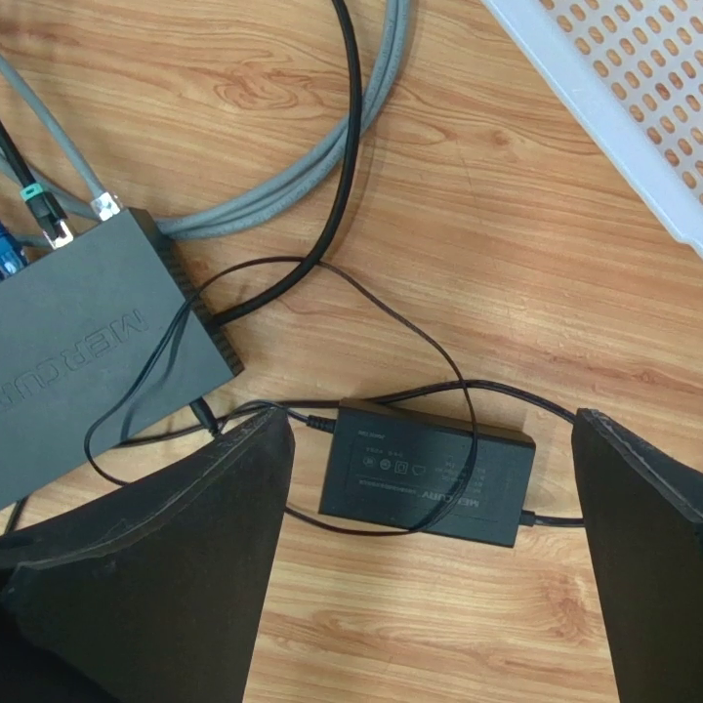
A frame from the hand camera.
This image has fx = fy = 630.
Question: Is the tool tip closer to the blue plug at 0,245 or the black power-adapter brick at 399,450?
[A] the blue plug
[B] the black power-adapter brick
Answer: [B] the black power-adapter brick

